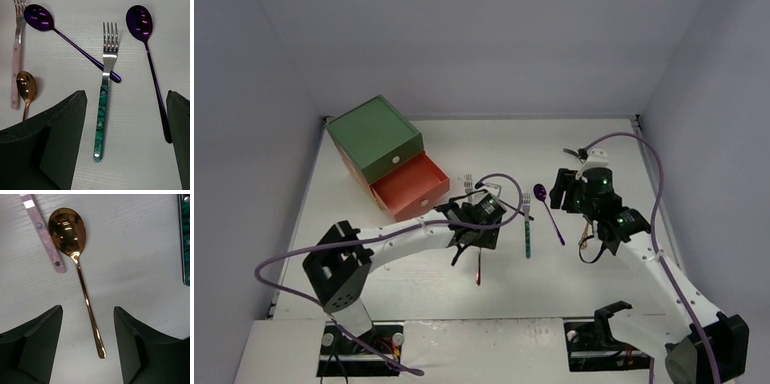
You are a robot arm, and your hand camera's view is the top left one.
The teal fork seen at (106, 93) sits 0.18 meters from the gripper's fingertips.
